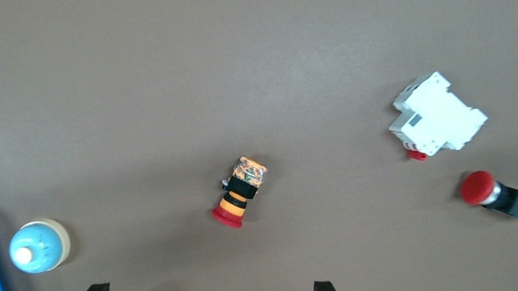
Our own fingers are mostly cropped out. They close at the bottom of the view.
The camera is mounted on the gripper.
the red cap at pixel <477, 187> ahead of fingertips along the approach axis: 0.200 m
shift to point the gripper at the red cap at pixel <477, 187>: 0.271 m right, 0.010 m up
